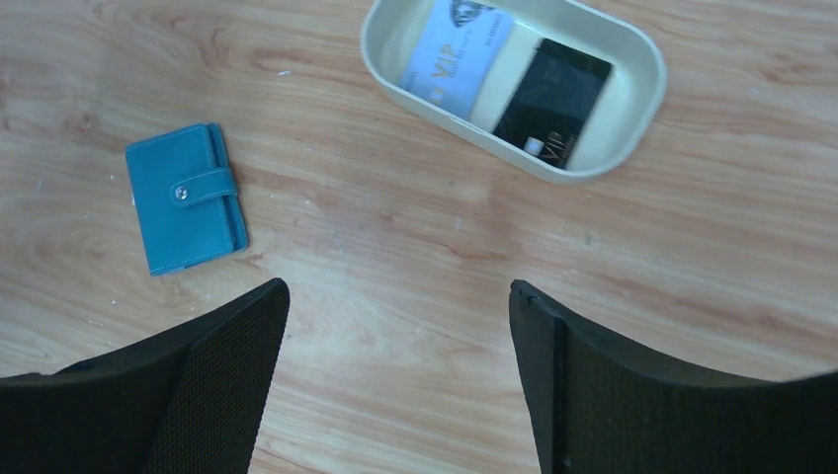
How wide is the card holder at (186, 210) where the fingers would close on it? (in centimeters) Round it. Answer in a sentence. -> The true width of the card holder at (186, 210) is 8 centimeters.
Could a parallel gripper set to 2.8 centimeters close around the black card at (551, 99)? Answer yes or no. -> No.
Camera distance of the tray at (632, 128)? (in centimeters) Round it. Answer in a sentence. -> The tray at (632, 128) is at a depth of 27 centimeters.
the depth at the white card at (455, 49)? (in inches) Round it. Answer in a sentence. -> The camera sees the white card at (455, 49) at a depth of 12 inches.
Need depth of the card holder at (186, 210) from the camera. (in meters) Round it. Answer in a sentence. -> Relative to the camera, the card holder at (186, 210) sits at a depth of 0.32 meters.
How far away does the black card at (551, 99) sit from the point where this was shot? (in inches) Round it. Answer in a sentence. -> Measured from the camera, the black card at (551, 99) is 12 inches away.
